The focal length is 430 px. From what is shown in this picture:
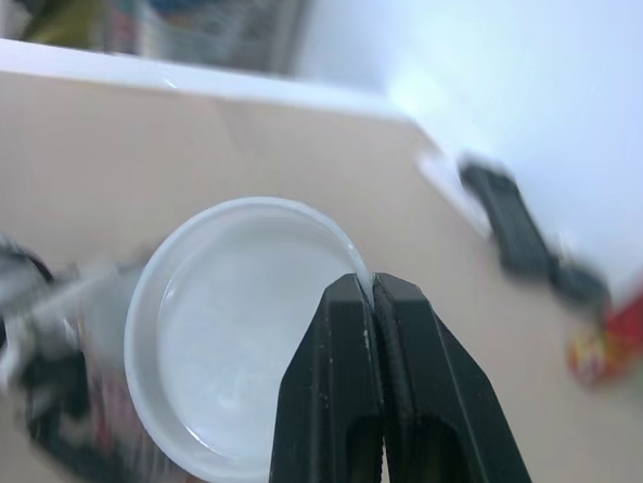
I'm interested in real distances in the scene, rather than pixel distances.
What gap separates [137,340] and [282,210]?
56 millimetres

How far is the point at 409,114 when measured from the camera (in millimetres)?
900

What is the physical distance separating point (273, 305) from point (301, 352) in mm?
53

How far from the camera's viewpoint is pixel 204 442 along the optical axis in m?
0.113

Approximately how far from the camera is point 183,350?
12.2 cm

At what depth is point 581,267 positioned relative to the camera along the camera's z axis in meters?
0.583

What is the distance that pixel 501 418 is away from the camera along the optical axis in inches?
2.35

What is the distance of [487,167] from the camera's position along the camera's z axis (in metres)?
0.676

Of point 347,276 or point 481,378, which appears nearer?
point 481,378

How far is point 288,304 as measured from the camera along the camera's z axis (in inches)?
4.75

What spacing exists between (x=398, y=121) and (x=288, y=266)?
31.25 inches

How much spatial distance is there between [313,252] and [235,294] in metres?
0.026

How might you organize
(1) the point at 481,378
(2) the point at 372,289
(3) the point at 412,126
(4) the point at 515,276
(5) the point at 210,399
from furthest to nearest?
(3) the point at 412,126 → (4) the point at 515,276 → (5) the point at 210,399 → (2) the point at 372,289 → (1) the point at 481,378

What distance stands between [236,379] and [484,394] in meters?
0.076

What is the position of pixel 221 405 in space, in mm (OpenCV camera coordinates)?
(-28, 45, 117)

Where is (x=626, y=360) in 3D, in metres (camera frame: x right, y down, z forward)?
(0.309, 0.121, 0.418)

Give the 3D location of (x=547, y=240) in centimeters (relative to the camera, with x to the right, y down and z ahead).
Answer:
(34.5, -0.2, 64.0)

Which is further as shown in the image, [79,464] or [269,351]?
[79,464]

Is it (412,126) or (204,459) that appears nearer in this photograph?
(204,459)

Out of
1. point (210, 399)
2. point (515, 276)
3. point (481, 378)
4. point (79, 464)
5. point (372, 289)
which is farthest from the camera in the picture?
point (515, 276)

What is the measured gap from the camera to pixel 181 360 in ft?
0.399

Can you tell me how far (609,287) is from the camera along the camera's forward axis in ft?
1.838

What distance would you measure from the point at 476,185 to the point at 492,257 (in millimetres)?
133
